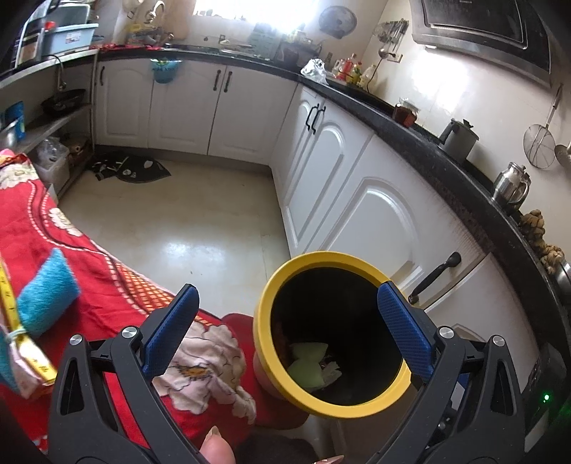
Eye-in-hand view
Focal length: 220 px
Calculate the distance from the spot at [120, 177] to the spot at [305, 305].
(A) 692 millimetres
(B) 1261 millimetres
(B) 1261 millimetres
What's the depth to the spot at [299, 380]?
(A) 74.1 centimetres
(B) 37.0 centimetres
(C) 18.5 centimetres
(B) 37.0 centimetres
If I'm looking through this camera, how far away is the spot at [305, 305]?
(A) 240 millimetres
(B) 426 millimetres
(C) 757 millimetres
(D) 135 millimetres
(B) 426 millimetres
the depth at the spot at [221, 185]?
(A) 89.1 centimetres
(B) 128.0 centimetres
(B) 128.0 centimetres
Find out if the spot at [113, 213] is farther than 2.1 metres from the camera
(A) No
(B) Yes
(A) No
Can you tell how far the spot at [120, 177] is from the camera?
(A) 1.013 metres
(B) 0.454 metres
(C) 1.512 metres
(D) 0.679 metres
(A) 1.013 metres
